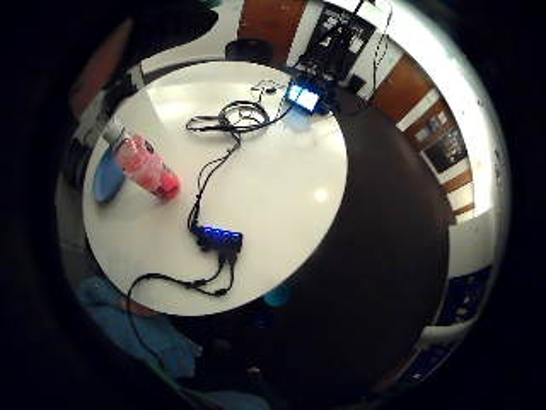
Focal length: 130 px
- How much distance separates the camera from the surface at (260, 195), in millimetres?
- 287 mm
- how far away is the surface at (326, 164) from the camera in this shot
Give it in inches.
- 13.9 in
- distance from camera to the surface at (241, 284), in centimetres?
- 21.7 cm
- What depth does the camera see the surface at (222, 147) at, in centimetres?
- 31.3 cm
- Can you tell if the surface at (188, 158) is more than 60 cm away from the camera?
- no
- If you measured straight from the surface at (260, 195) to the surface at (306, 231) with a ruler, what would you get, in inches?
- 5.1 in
